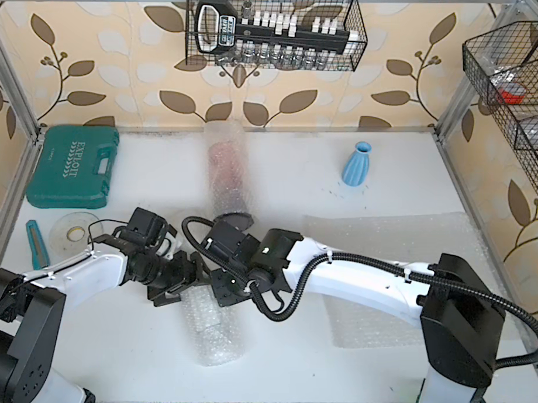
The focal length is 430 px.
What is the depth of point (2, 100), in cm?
113.1
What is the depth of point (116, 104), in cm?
119.8
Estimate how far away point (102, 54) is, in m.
1.072
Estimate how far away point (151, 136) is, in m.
1.224
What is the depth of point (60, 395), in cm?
59.1
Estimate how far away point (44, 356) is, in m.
0.469
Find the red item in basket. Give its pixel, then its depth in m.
(502, 96), 0.827 m
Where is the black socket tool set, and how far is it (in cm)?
(267, 37), 84.6 cm
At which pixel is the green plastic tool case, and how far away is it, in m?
(73, 166), 1.083 m
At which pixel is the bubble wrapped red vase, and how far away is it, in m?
(227, 147), 1.059 m
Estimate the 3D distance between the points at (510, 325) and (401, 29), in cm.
68.4
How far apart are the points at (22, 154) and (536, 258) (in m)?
1.297
